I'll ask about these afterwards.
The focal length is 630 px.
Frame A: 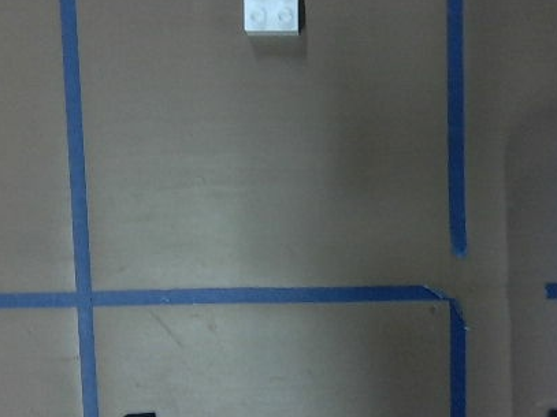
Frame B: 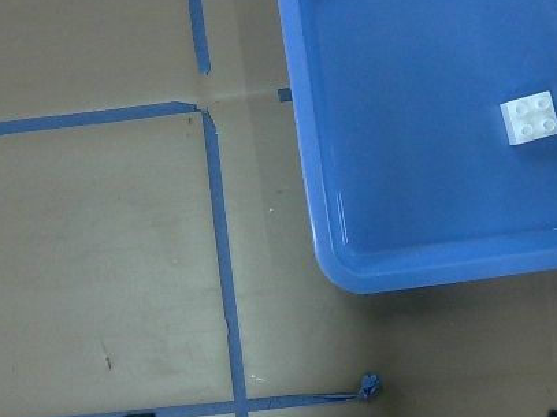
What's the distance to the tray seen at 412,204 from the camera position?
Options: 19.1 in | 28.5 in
19.1 in

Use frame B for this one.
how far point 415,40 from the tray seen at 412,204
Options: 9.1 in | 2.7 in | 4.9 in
4.9 in

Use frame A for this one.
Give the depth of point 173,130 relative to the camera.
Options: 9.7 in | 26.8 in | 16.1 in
16.1 in

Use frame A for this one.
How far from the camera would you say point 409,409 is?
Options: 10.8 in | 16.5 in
16.5 in

